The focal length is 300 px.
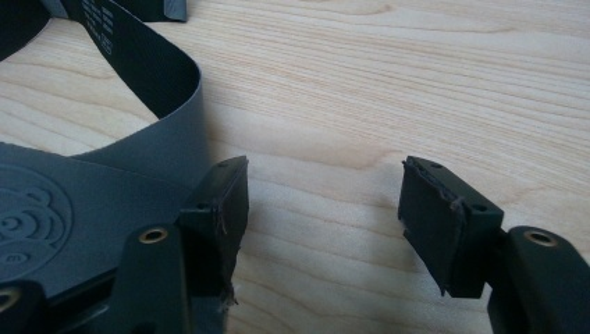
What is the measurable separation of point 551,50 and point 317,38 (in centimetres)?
11.8

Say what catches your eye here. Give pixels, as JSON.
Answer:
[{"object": "visor brim", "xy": [61, 209]}]

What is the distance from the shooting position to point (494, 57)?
149mm

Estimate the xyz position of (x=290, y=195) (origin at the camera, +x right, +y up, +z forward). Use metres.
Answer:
(-0.002, -0.011, 0.113)

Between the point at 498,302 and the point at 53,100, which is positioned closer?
the point at 498,302

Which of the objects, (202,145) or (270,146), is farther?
(270,146)

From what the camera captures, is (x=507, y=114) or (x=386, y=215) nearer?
(x=386, y=215)

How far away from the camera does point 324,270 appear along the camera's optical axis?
0.10 meters

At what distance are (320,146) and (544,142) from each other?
3.65 inches

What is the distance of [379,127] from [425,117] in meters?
0.02

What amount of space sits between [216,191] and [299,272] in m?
0.04

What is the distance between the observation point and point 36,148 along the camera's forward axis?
0.407ft

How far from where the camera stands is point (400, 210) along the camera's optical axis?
0.351ft

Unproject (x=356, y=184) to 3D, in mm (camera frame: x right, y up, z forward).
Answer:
(24, -7, 115)

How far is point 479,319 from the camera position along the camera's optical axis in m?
0.09

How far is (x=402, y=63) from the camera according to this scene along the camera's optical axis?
0.15 metres

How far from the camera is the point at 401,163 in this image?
0.392ft

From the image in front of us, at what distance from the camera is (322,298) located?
0.10 meters
